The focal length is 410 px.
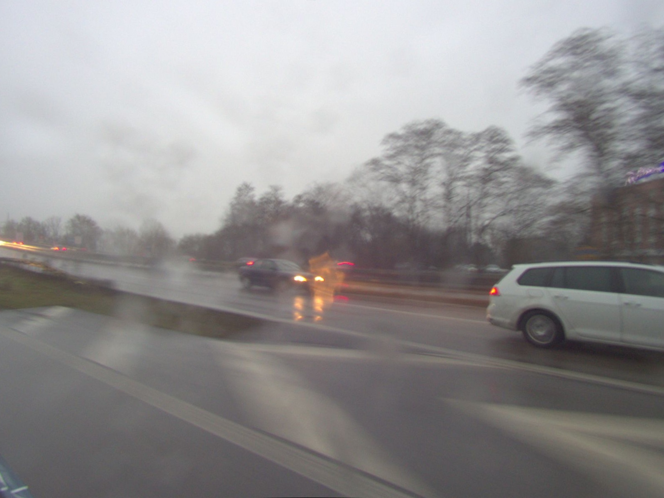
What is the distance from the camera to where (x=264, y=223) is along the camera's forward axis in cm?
6949

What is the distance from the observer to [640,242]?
27.1m

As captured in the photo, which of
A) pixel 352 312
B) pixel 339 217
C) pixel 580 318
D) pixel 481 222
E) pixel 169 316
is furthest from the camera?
pixel 339 217

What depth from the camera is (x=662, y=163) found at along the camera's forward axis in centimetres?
2980

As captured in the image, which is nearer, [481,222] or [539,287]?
[539,287]

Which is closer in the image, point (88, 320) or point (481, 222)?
point (88, 320)

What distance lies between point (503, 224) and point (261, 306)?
3748 cm

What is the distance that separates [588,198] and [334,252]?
2760cm

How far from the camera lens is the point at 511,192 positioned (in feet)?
138

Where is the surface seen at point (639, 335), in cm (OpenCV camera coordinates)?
(432, 119, 603)

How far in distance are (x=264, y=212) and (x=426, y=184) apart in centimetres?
3028

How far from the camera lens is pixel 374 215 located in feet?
167

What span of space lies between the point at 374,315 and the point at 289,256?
40245mm

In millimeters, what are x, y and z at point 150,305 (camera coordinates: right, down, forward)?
(-5523, 1673, 12352)

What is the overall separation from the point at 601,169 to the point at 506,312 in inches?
1215

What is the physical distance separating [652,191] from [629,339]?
2921 cm

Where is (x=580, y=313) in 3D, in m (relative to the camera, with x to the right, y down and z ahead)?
(3.80, 0.97, 6.52)

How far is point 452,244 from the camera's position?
8203 millimetres

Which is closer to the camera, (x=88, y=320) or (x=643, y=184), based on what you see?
(x=88, y=320)

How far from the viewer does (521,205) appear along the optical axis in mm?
42846

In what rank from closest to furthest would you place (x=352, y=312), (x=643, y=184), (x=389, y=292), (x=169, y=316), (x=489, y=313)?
(x=489, y=313)
(x=169, y=316)
(x=352, y=312)
(x=389, y=292)
(x=643, y=184)

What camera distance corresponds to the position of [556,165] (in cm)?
2925

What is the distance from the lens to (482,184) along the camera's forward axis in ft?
135
